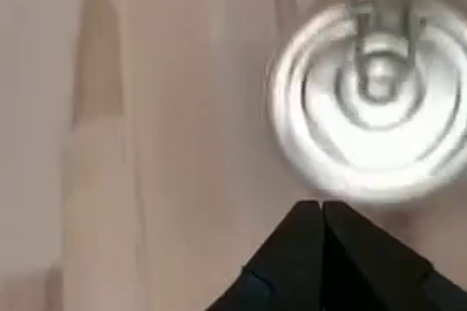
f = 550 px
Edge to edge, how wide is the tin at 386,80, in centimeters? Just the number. 9.9
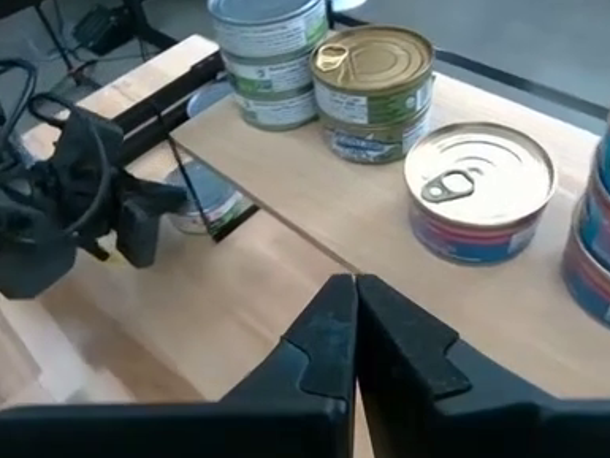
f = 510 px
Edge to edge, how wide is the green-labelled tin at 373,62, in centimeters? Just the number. 8.0
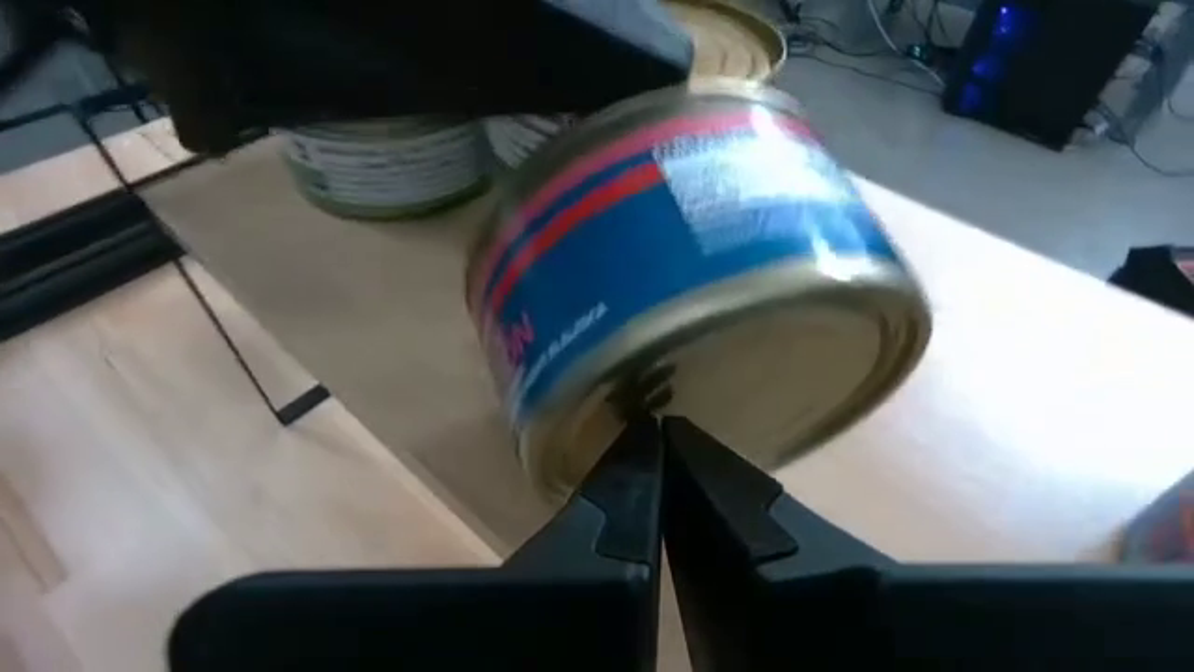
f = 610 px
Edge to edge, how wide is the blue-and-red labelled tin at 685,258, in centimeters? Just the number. 6.9
